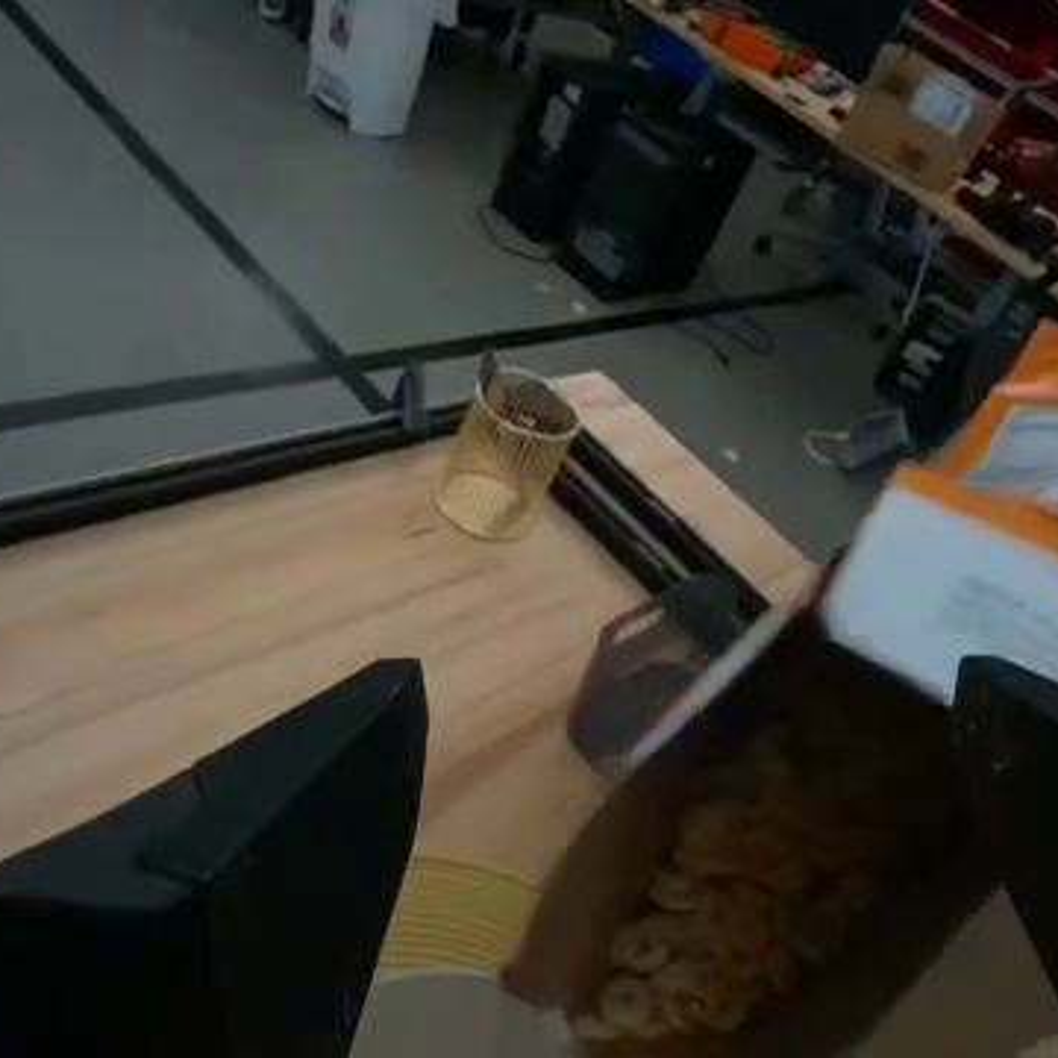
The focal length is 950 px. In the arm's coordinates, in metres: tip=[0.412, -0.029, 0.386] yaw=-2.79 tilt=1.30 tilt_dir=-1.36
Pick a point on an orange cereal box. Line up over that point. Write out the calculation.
Orange cereal box: pixel (1056, 504)
Where the gripper would land: below the image
Error right in the image ≈ 0.082 m
Error up in the image ≈ 0.082 m
Image right, in the arm's axes = (cos(yaw), sin(yaw)) = (cos(-2.79), sin(-2.79)) = (-0.939, -0.344)
Image up, in the arm's axes = (-sin(yaw), cos(yaw)) = (0.344, -0.939)
Move = error right * image right + error up * image up = 0.082 * (-0.939, -0.344) + 0.082 * (0.344, -0.939) = (-0.049, -0.105) m
Goal = tip + move = (0.412, -0.029) + (-0.049, -0.105) = (0.363, -0.134) m
Distance to move = sqrt((-0.049)^2 + (-0.105)^2) = 0.116 m
Already lined up (within 0.02 m)? 0.116 >= 0.02, so no
